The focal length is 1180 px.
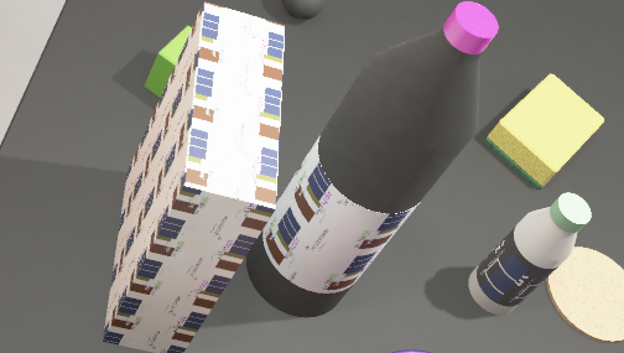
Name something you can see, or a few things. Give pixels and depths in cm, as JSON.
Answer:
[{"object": "bottle", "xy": [529, 254], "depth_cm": 96.4}, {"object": "box", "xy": [198, 182], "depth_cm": 71.8}]

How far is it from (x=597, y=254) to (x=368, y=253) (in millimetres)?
324

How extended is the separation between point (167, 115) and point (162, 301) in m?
0.132

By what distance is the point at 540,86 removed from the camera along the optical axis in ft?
3.864

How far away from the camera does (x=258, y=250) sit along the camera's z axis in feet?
3.066

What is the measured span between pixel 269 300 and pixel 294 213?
3.85 inches

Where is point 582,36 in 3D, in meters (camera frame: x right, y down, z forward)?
(0.297, -0.153, 1.308)

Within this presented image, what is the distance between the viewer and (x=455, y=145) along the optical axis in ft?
2.572

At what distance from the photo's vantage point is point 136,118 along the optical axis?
100.1 cm

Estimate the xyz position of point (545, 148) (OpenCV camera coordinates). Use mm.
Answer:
(222, -27, 1127)

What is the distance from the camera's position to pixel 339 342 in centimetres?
94.7

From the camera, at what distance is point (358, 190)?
81.9 centimetres

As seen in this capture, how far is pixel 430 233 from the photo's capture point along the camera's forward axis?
3.456 ft

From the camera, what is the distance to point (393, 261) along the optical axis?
1018 millimetres
